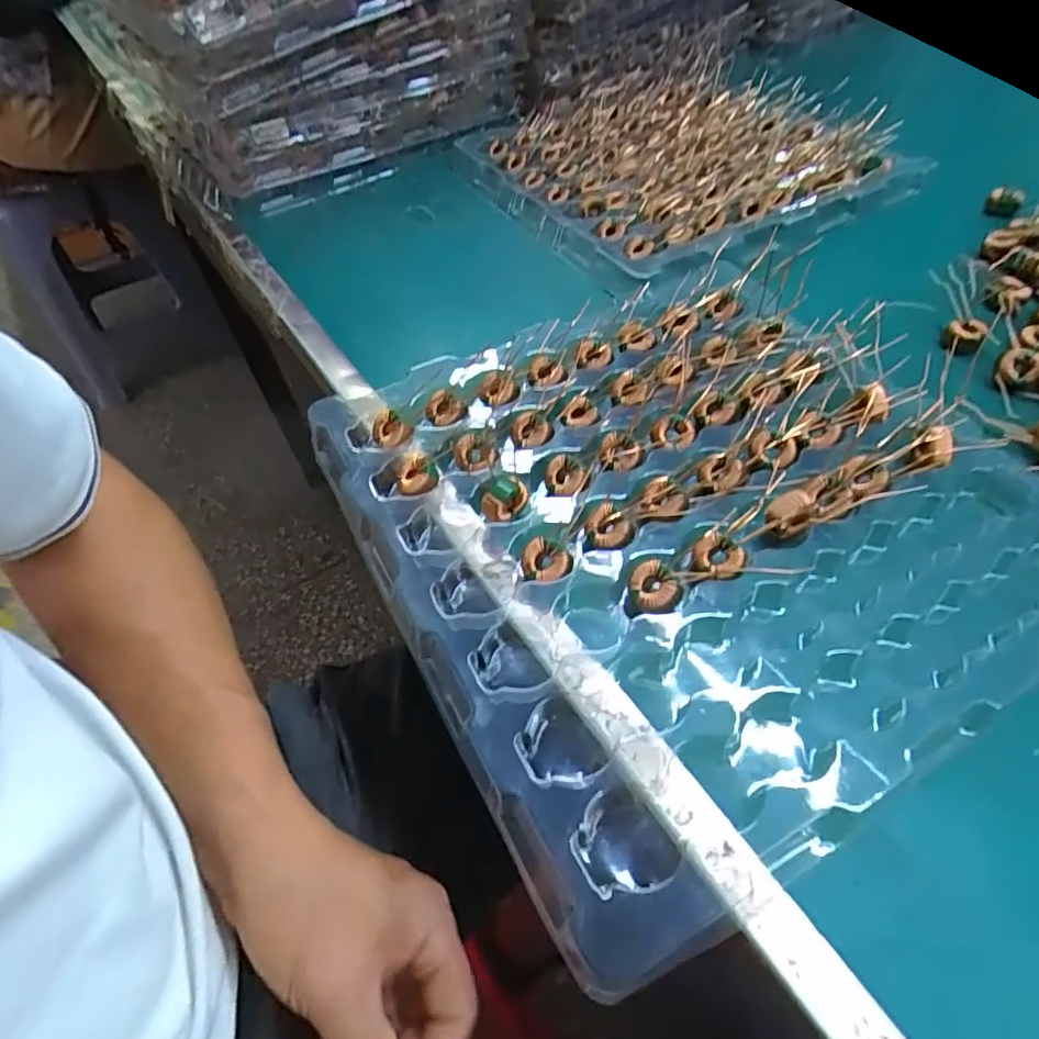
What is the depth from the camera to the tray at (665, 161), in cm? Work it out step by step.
Edge pixels: (495, 200), (898, 125)
Real size parallel to the image plane ≈ 36.0 cm
Apparent size = sqrt((898 - 495)^2 + (200 - 125)^2) = 410 px
Focal length ≈ 620 px
Depth = focal length * real size / apparent size = 620 * 36.0 / 410 = 54.4 cm
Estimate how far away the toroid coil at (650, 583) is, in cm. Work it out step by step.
Edge pixels: (626, 589), (684, 589)
Real size parallel to the image plane ≈ 2.5 cm
Apparent size = 684 - 626 = 58 px
Depth = focal length * real size / apparent size = 620 * 2.5 / 58 = 26.7 cm
